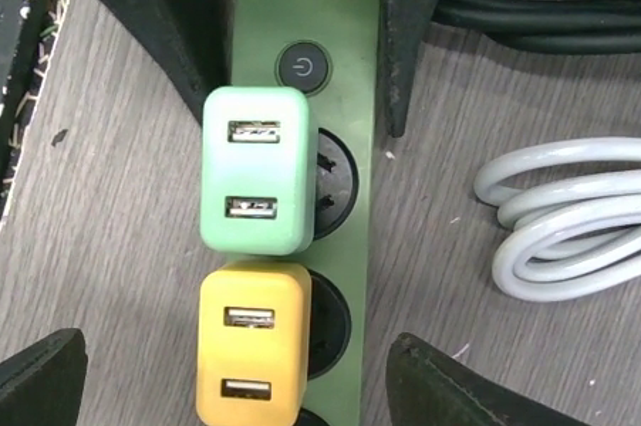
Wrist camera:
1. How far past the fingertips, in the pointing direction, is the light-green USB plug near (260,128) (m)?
0.037m
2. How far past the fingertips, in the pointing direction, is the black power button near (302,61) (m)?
0.088m
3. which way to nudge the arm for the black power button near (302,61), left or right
right
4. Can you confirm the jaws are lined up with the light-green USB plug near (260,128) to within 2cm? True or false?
false
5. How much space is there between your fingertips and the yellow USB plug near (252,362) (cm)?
0.7cm
